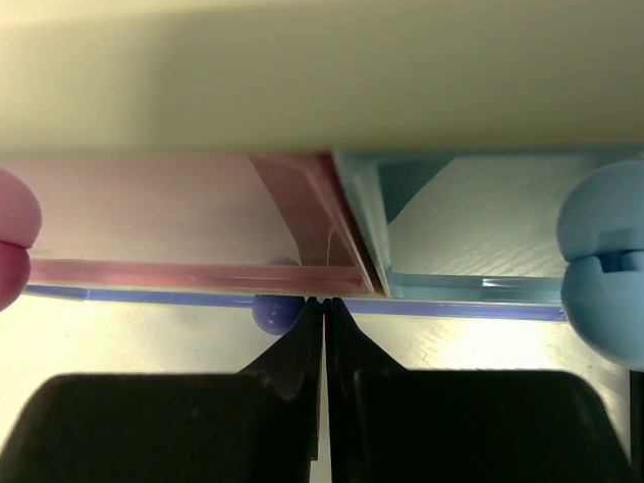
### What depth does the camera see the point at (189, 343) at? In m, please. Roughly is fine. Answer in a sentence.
The point at (189, 343) sits about 0.19 metres away.

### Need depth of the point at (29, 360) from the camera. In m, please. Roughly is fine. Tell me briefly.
0.20 metres, roughly.

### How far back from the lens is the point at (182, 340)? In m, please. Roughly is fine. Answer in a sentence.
The point at (182, 340) sits about 0.19 metres away.

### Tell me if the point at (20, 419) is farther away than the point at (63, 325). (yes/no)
no

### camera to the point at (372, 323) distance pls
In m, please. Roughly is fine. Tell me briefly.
0.17 metres.

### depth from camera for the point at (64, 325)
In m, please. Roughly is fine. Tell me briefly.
Around 0.20 metres.

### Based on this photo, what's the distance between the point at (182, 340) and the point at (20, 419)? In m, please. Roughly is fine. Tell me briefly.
Roughly 0.16 metres.

